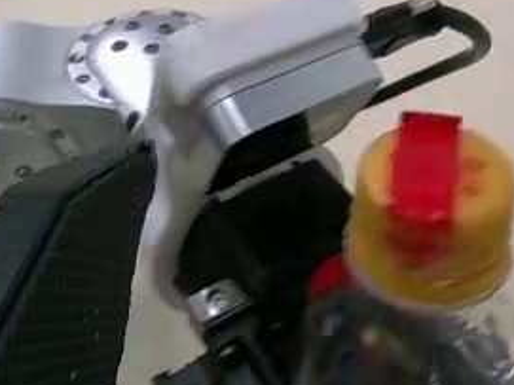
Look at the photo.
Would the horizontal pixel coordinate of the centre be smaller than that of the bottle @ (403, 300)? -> yes
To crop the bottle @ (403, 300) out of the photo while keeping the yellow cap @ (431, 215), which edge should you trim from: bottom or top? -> bottom
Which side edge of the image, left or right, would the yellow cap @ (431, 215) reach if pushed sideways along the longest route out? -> left
